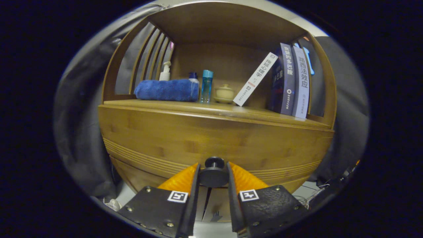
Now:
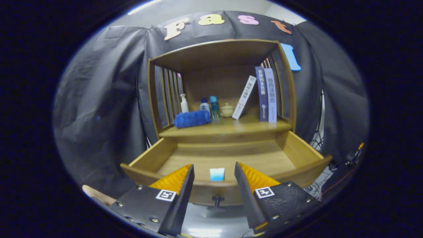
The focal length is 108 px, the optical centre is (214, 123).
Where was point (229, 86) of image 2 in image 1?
[232, 67]
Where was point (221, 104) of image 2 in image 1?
[218, 85]
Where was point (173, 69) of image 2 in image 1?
[168, 35]
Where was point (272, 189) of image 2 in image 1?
on the gripper
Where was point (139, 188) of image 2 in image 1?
on the gripper
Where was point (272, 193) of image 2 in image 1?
on the gripper
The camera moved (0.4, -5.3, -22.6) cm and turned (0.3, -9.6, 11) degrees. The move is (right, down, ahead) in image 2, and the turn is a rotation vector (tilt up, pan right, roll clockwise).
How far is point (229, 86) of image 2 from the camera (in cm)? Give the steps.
Same point in image 1: (232, 67)
Lens distortion: too large to triangulate
Depth ≈ 66.2 cm
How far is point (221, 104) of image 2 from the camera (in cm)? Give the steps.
Same point in image 1: (218, 85)
Lens distortion: too large to triangulate
Depth ≈ 70.0 cm
